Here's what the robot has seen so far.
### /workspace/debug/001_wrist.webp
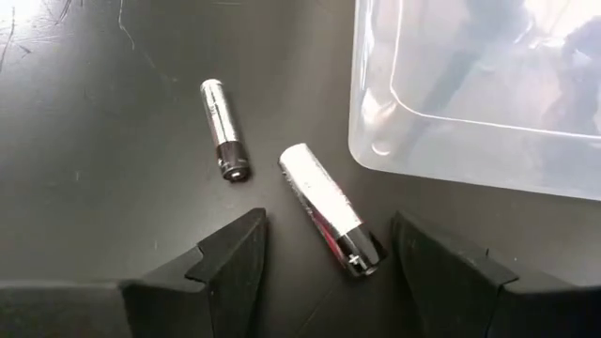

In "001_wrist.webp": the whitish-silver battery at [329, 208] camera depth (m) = 0.099
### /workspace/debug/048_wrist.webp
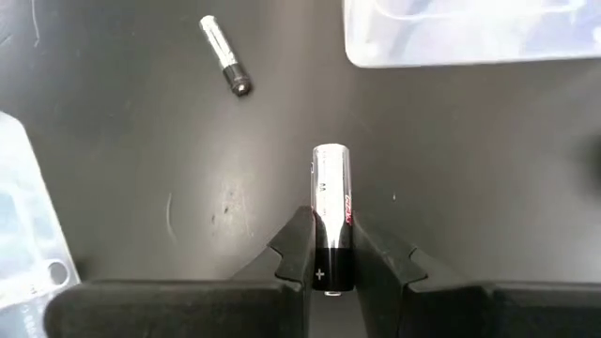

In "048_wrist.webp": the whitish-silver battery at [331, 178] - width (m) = 0.011
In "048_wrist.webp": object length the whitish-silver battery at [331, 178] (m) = 0.042
